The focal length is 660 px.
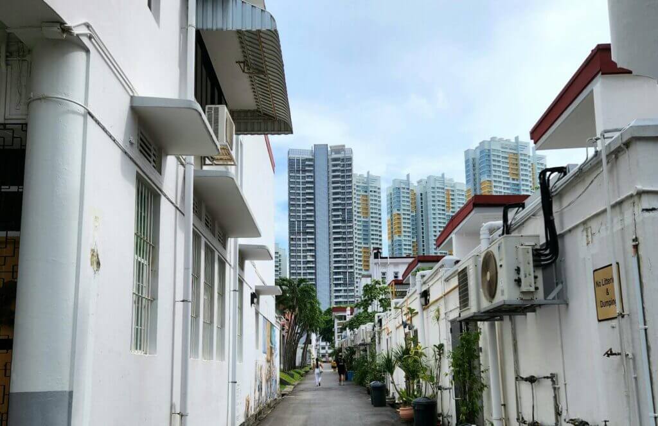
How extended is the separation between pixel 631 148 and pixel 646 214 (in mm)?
608

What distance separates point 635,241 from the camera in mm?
5551

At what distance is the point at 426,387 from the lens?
16391 mm

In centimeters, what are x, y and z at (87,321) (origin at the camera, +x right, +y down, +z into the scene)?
(-203, 91, 554)

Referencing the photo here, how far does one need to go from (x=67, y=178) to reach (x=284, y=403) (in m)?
21.5

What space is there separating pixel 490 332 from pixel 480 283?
1482 mm

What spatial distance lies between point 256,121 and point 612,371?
35.6 ft

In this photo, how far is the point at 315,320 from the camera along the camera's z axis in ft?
219

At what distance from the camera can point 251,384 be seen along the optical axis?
1880 centimetres

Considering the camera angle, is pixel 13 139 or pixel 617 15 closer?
pixel 13 139

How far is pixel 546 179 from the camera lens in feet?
24.7

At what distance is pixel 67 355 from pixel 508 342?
20.7 feet

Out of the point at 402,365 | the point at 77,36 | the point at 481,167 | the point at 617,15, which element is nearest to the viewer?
the point at 77,36

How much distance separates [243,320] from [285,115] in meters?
5.70

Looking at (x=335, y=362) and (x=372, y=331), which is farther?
(x=335, y=362)

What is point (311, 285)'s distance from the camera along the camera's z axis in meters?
61.1

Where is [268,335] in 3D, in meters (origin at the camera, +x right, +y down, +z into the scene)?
(-2.41, 4.89, 26.39)

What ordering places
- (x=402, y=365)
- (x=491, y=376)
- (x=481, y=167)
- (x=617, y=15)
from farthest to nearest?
1. (x=481, y=167)
2. (x=402, y=365)
3. (x=491, y=376)
4. (x=617, y=15)

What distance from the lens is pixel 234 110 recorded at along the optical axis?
15.0m

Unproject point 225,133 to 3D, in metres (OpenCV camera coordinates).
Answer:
(-1.71, -1.31, 10.84)

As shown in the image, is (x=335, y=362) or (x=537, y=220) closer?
(x=537, y=220)

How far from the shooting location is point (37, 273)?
5180 millimetres

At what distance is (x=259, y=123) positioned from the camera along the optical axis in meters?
15.4
